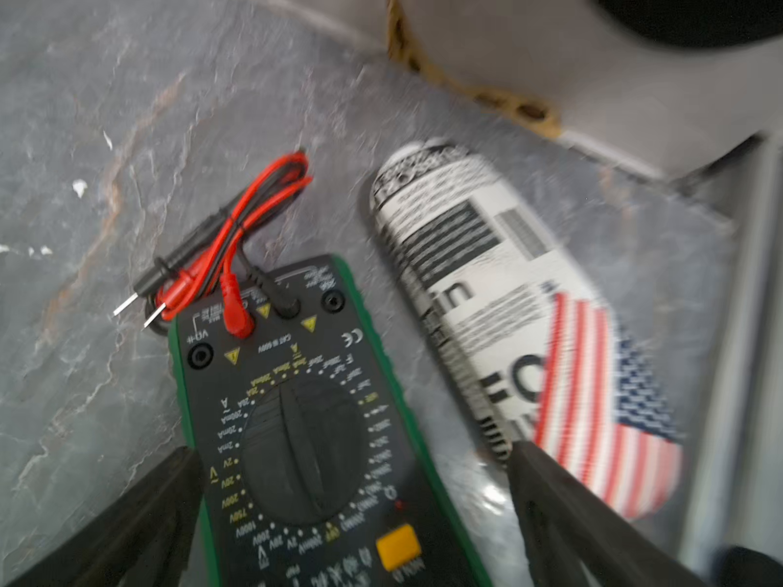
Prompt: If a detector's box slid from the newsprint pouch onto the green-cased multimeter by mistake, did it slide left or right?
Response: left

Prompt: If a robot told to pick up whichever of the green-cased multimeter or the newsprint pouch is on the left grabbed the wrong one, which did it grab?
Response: the newsprint pouch

